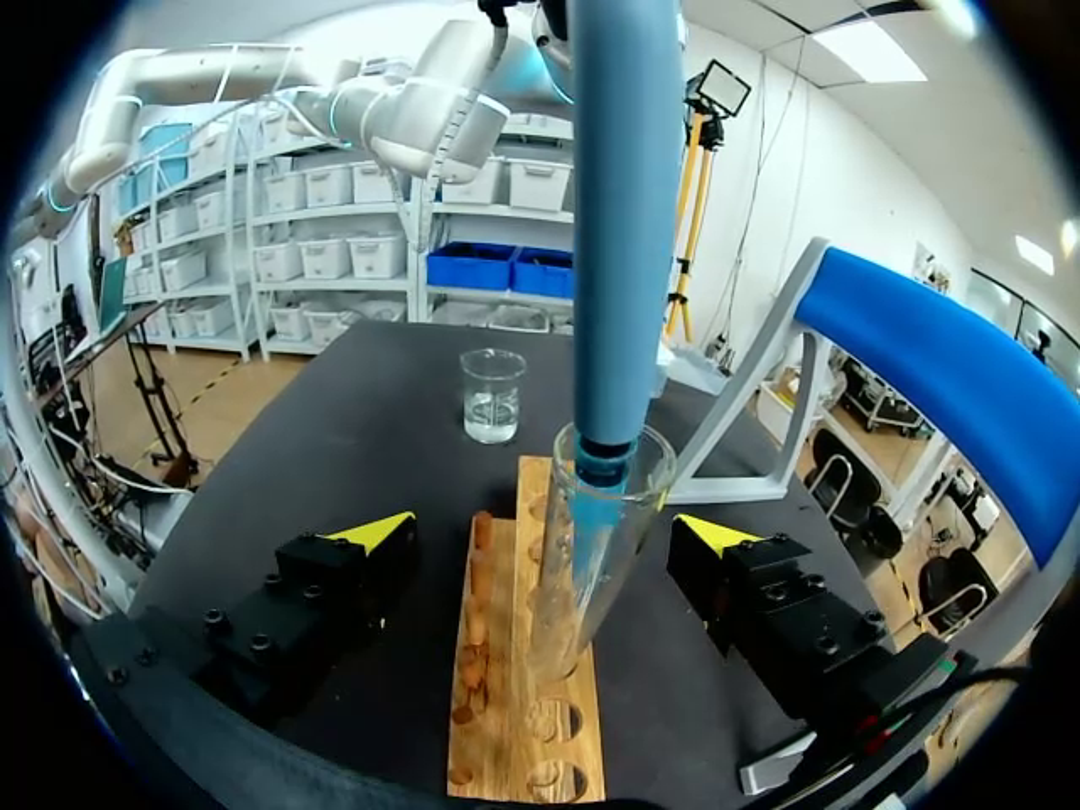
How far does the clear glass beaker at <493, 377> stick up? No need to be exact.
Approximately 0.08 meters
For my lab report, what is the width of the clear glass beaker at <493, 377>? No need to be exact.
Approximately 0.05 meters
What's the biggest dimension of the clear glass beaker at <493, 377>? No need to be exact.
Approximately 0.10 meters
